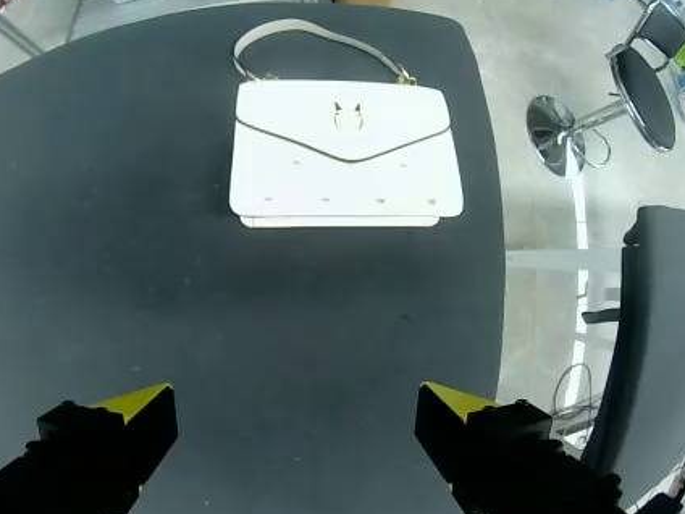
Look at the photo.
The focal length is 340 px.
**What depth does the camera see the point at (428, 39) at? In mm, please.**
349 millimeters

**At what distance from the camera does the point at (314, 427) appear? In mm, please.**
326 millimeters

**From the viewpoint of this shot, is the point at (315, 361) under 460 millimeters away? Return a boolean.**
true

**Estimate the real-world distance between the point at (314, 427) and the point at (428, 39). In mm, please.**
464 millimeters

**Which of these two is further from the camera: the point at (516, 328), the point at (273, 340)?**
the point at (516, 328)

